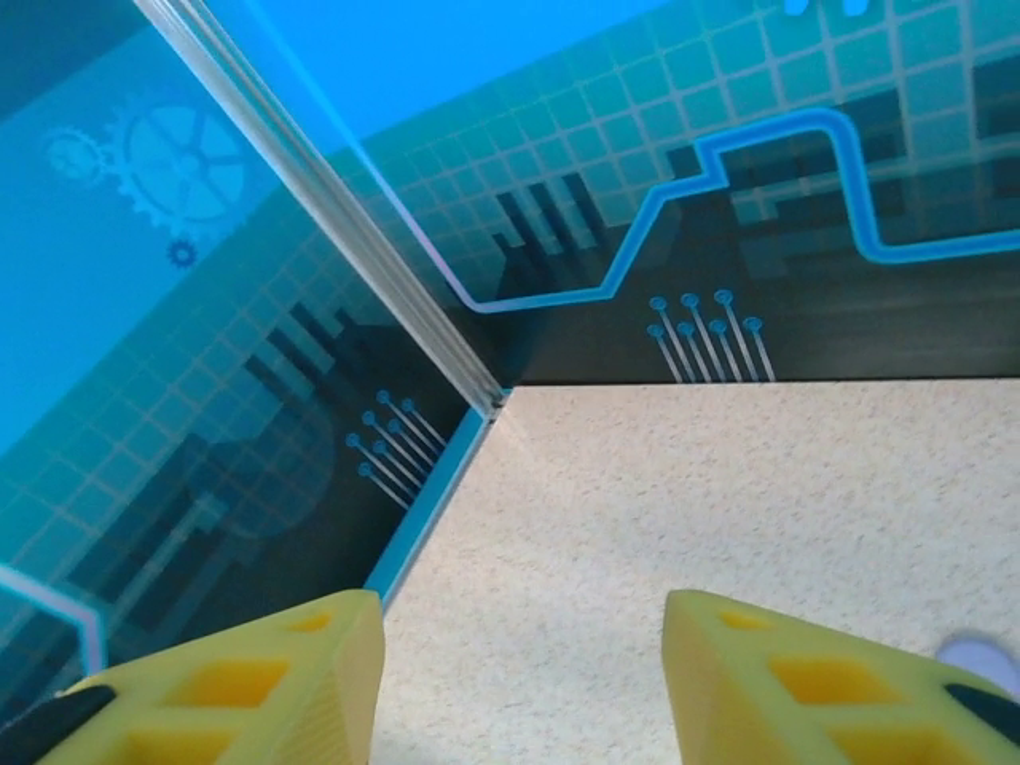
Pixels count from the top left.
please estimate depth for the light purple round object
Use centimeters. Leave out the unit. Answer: 41.3
